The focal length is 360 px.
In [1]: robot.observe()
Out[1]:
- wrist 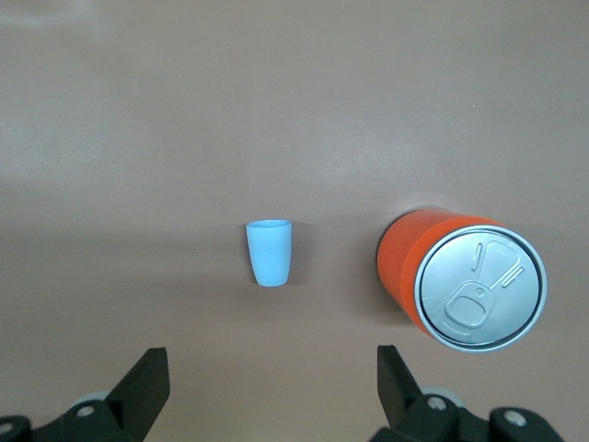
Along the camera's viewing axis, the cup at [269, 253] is 59.8cm out.
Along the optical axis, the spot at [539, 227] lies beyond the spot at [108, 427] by 53.3cm.
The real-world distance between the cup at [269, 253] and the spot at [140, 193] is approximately 27.4cm.
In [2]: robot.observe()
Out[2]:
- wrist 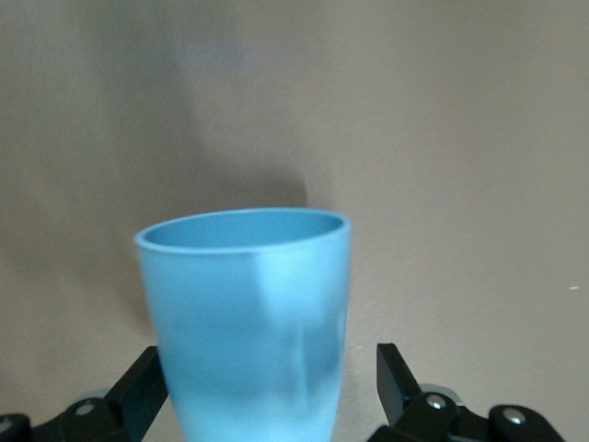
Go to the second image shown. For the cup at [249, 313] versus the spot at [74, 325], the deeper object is the spot at [74, 325].
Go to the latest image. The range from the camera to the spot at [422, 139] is 18.7cm.
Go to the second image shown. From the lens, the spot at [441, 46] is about 18.5cm away.
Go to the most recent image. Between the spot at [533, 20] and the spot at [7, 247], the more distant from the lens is the spot at [533, 20].
